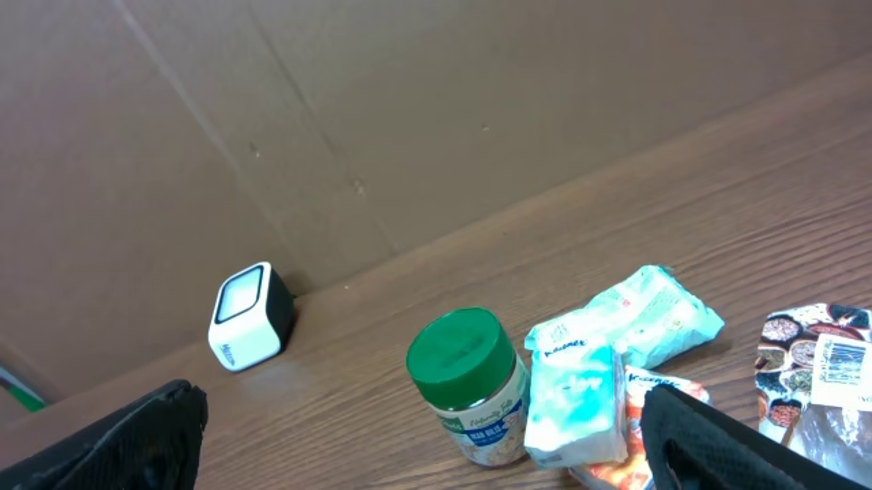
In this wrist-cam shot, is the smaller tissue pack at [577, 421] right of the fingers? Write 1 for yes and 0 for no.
1
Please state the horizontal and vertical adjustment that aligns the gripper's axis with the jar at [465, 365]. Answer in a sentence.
It's 1.8 cm right and 9.9 cm down.
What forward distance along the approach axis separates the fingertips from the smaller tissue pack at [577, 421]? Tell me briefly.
9.9 cm more.
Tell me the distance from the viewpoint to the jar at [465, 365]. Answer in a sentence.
I'd say 25.5 cm.
